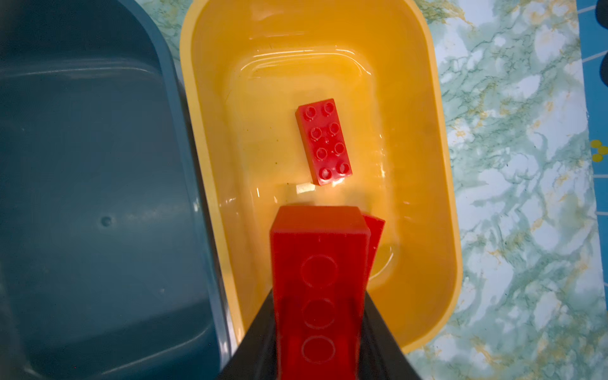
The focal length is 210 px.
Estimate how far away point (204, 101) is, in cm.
12.0
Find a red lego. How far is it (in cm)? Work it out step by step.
Location: (315, 115)
Endpoints: (304, 147), (343, 137)
Size in pixels = √((343 - 304)² + (147 - 137)²) = 40 px
Physical size ≈ 3.3 cm
Depth = focal length · physical size / size in pixels = 210 · 3.3 / 40 = 17.3 cm
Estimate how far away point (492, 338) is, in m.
0.256
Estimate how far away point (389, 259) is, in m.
0.214
